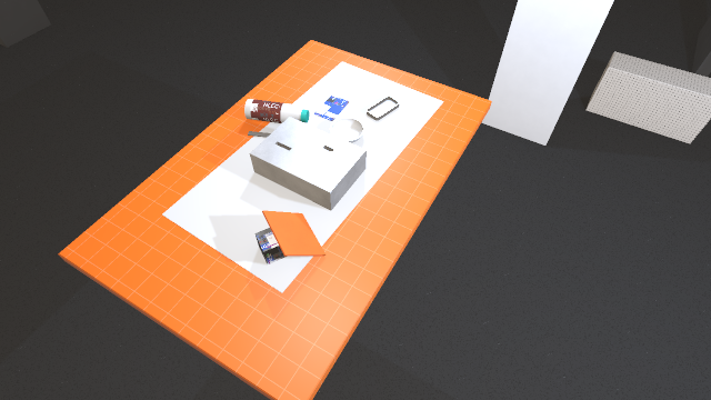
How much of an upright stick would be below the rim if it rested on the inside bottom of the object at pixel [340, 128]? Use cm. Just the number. 1.7
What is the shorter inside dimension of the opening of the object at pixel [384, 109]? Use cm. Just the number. 3.7
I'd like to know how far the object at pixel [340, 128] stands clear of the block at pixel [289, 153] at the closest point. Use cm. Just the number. 2.9
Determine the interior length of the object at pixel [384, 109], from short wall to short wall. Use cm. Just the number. 8.0
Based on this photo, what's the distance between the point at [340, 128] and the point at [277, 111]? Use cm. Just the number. 15.4
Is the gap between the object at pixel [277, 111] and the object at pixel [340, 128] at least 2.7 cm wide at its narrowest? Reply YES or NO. YES
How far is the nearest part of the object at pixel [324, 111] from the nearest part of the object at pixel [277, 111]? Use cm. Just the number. 3.0
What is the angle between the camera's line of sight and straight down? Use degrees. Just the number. 39
